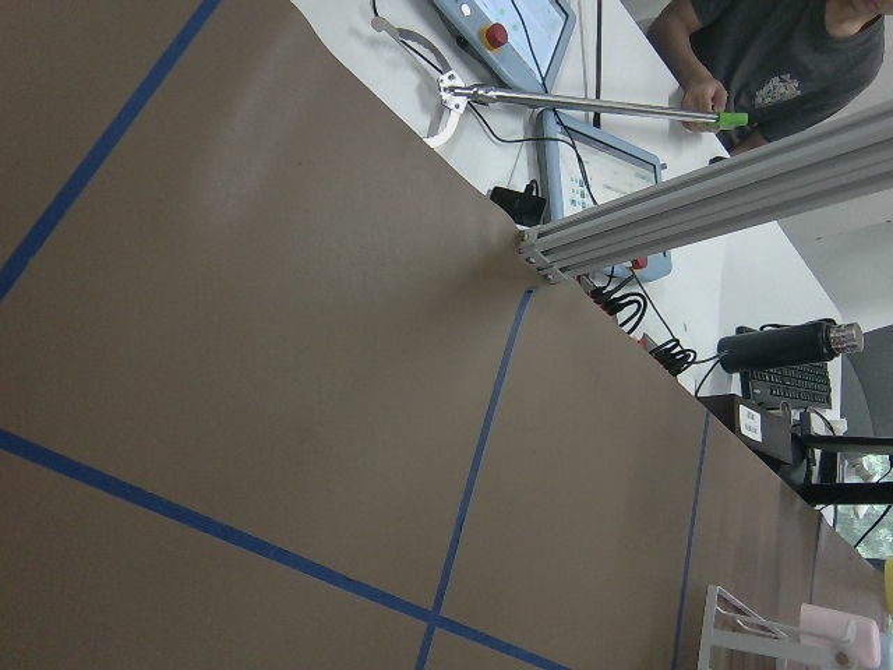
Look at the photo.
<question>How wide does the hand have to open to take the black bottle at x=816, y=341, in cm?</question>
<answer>6.5</answer>
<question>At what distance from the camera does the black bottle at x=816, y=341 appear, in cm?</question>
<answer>108.5</answer>
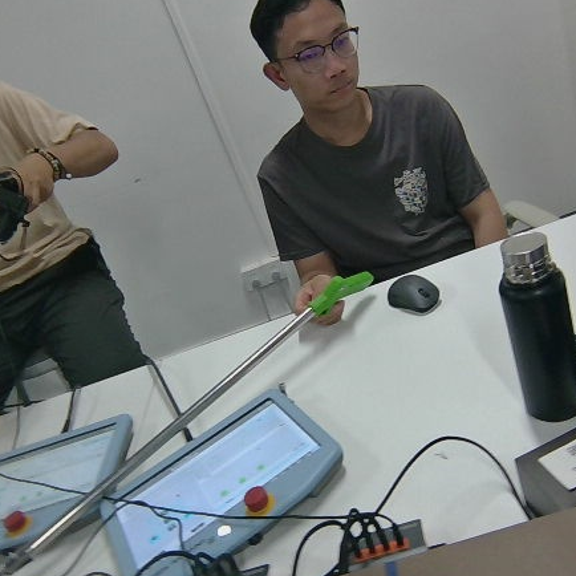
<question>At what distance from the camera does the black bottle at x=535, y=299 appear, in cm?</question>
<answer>63.1</answer>
